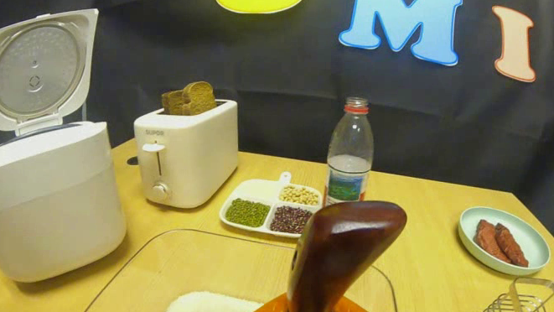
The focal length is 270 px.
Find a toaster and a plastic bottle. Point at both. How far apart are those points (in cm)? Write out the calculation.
Toaster: pixel (188, 155), depth ~ 36.8 cm
Plastic bottle: pixel (349, 155), depth ~ 33.9 cm
Gap in the image plane ~ 22.7 cm
Depth gap = 36.8 - 33.9 = 2.9 cm
Straight-line distance = sqrt(gap in the image plane**2 + depth gap**2) = sqrt(22.7**2 + 2.9**2) = 22.9 cm
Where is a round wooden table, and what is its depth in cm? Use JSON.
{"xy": [430, 268], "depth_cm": 33.1}
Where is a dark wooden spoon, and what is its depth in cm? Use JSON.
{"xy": [345, 238], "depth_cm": 7.4}
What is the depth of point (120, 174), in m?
0.503
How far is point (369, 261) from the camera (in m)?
0.079
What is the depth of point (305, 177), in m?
0.571
